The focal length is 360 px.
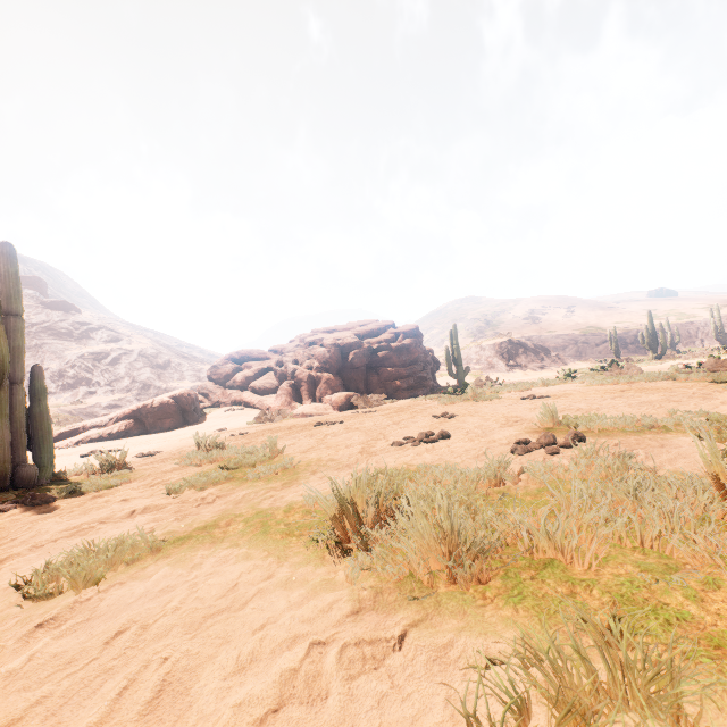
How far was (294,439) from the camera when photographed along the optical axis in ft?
22.9

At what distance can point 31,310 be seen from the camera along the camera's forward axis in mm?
51062

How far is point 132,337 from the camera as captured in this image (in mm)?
55000

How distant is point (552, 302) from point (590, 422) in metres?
75.5

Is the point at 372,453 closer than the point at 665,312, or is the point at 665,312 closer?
the point at 372,453

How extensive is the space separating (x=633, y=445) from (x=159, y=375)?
165 ft

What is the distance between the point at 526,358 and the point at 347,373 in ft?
61.2

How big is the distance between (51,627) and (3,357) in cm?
493

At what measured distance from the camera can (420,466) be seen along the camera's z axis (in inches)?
135

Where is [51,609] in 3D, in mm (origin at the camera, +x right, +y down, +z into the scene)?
(-1469, 1158, 1712)

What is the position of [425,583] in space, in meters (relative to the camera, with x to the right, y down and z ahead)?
(0.26, 0.92, 1.53)

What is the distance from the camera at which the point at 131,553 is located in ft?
7.30

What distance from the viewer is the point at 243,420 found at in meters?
13.6

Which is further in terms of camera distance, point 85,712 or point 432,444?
point 432,444

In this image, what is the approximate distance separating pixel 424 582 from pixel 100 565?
6.10ft

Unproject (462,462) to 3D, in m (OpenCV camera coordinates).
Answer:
(0.97, 0.97, 3.56)

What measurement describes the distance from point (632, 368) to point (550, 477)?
1902 cm

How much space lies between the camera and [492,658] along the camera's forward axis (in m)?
1.10

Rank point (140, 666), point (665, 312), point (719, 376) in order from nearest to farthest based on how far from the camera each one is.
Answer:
point (140, 666)
point (719, 376)
point (665, 312)

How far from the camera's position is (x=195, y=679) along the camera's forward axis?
47.0 inches

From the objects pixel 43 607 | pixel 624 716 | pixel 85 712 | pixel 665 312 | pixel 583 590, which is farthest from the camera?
pixel 665 312

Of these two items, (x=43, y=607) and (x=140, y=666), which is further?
(x=43, y=607)

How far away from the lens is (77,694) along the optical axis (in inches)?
47.1
